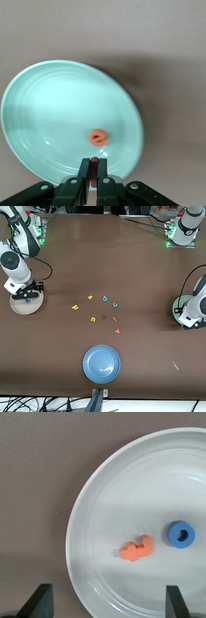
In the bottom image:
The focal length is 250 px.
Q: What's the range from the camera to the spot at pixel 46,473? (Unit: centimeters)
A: About 22.3 centimeters.
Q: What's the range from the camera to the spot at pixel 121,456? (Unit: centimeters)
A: About 19.6 centimeters.
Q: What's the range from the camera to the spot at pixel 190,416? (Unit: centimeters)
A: About 21.1 centimeters.
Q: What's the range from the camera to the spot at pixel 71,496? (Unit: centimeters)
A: About 22.8 centimeters.
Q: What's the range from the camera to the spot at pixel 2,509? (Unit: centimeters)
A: About 23.0 centimeters.
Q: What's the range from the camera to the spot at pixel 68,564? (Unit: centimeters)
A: About 21.1 centimeters.
